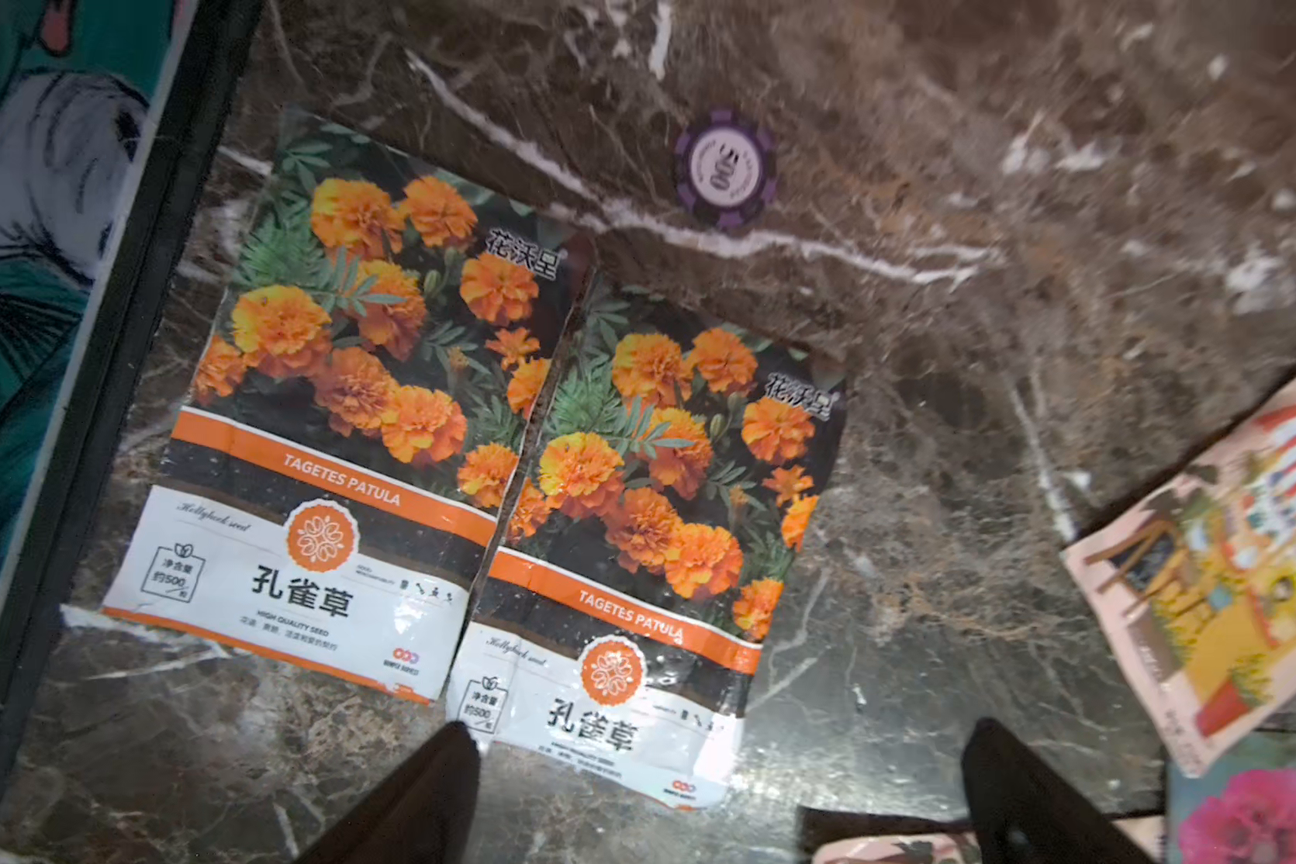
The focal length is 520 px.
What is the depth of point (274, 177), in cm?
18.2
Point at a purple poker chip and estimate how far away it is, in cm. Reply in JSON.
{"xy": [727, 150], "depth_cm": 20.1}
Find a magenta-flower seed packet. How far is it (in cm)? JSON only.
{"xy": [1275, 825], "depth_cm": 22.9}
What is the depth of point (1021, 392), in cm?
21.6
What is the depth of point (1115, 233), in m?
0.219
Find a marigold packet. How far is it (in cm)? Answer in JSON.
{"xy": [675, 476], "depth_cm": 19.9}
